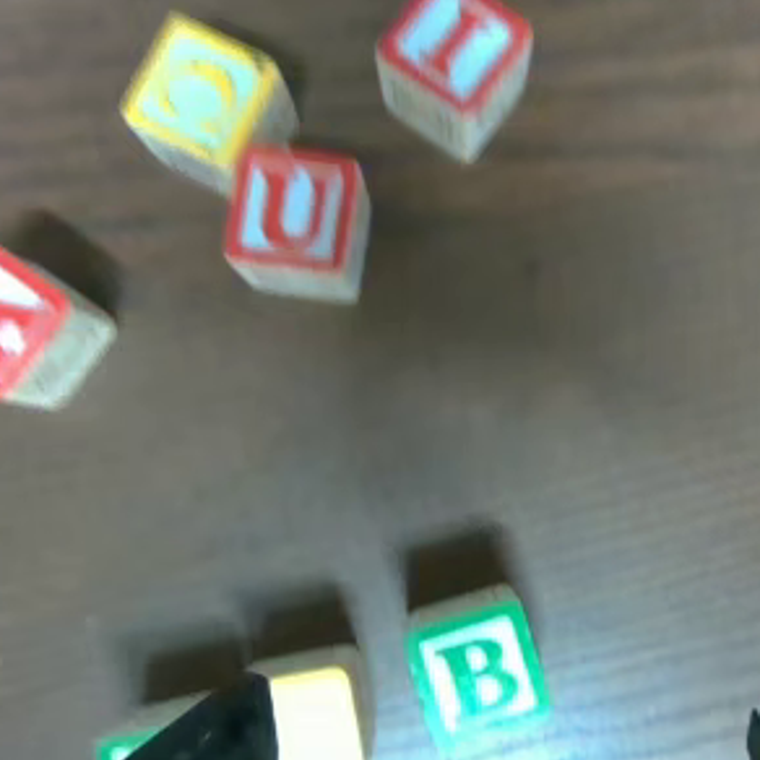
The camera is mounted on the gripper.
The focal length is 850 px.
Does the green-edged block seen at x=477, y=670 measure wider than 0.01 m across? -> Yep
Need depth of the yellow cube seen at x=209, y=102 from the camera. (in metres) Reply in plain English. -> From the viewpoint of this photo, the yellow cube seen at x=209, y=102 is 0.209 m away.
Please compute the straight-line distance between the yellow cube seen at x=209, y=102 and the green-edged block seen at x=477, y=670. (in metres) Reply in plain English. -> The real-world distance between the yellow cube seen at x=209, y=102 and the green-edged block seen at x=477, y=670 is approximately 0.154 m.
